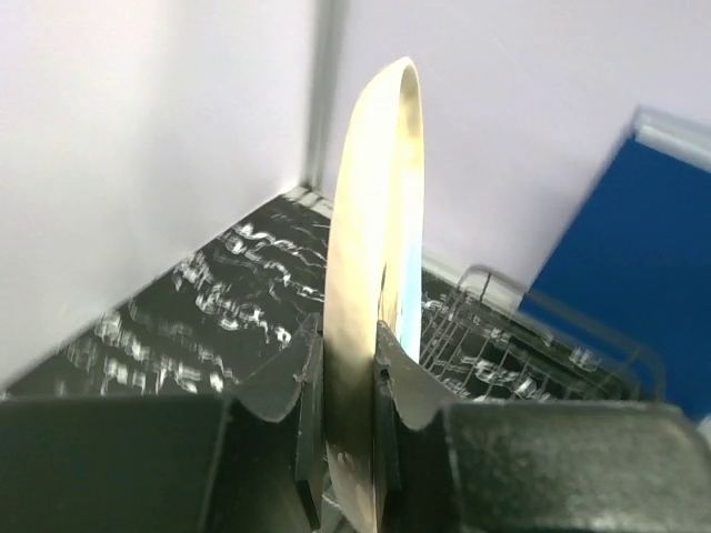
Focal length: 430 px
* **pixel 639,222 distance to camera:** 51.7 cm
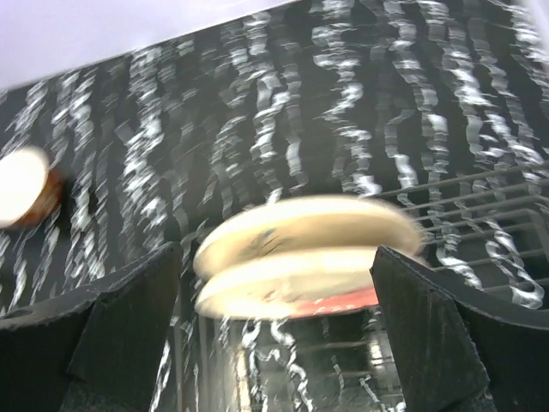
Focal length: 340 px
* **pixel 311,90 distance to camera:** 50.4 cm
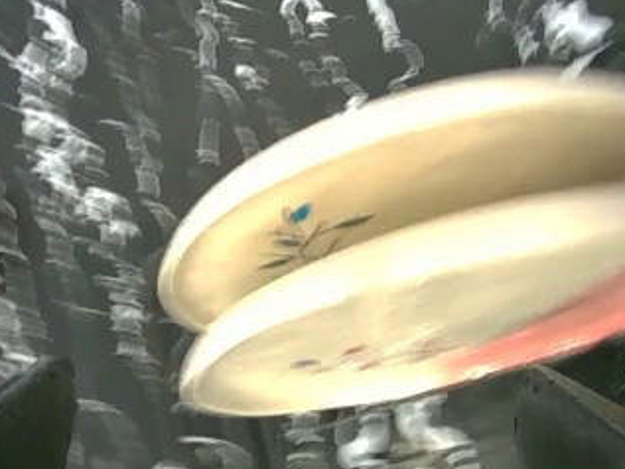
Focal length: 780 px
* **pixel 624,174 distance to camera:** 24.8 cm
